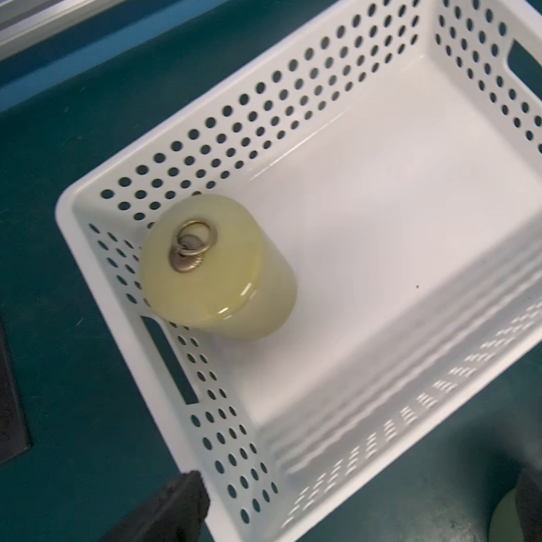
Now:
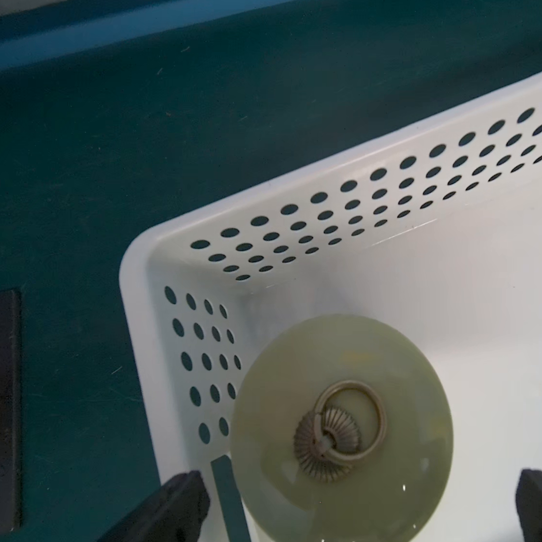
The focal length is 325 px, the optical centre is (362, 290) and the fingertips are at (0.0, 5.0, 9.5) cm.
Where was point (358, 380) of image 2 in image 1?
[197, 218]
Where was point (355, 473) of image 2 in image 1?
[204, 261]
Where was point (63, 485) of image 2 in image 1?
[57, 409]
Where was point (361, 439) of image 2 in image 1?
[203, 244]
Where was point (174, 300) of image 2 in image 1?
[97, 231]
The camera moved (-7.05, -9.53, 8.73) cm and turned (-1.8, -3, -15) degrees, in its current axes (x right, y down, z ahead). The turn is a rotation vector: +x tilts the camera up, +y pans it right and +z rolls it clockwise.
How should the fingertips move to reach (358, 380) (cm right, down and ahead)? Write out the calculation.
Match in image 1: (197, 218)
Lens distortion: small
Without the rotation = (197, 218) rotated by (1.8, 3, 15) degrees = (241, 171)
Shift in y = 171 - 380 = -209 px
Pixels from centre = 171 - 290 = -119 px
Depth = (focal length * move down - pixels from centre * move ahead) / shift = (325 * (-9.53) - (-119) * 8.73) / (-209) = (-3097.25 - (-1038.87)) / (-209) = -2058.38 / (-209) = 9.8 cm
Right of the camera ~ -0.1 cm
Down from the camera ~ 2.5 cm
From the fingertips = (right, down, depth) - fingertips = (-0.1, 2.5, 9.8) - (0.0, 5.0, 9.5) = (-0.1, -2.5, 0.3) cm
Is that point where the fingertips would close? no
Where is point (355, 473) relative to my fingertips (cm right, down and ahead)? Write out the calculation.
Match in image 1: (204, 261)
Lens distortion: small
Without the rotation = (204, 261) rotated by (1.8, 3, 15) degrees = (237, 214)
Shift in y = 214 - 473 = -259 px
Pixels from centre = 214 - 290 = -76 px
Depth = (focal length * move down - pixels from centre * move ahead) / shift = (325 * (-9.53) - (-76) * 8.73) / (-259) = (-3097.25 - (-663.48)) / (-259) = -2433.77 / (-259) = 9.4 cm
Right of the camera ~ -0.2 cm
Down from the camera ~ 4.9 cm
From the fingertips = (right, down, depth) - fingertips = (-0.2, 4.9, 9.4) - (0.0, 5.0, 9.5) = (-0.2, -0.1, -0.1) cm
Is that point where the fingertips would close? yes
